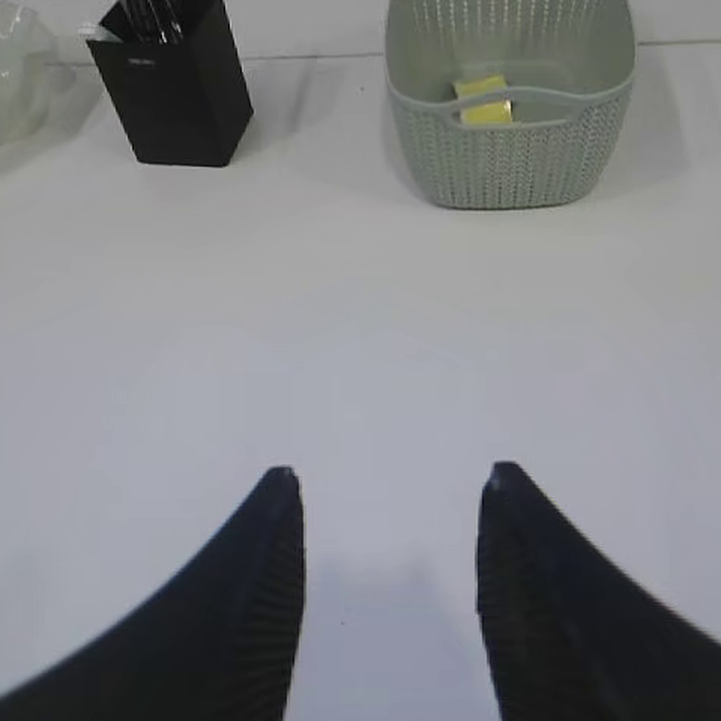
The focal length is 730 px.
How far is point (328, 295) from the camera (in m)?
0.461
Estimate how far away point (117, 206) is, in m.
0.537
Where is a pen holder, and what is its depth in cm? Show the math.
Pixel: (181, 93)
Edges: (114, 100), (240, 65)
Size in the image = √((240 − 114)² + (100 − 65)²) = 131 px
True size ≈ 9.4 cm
Depth = focal length × true size ÷ size in the image = 730 × 9.4 ÷ 131 = 52.4 cm
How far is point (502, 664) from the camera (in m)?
0.103
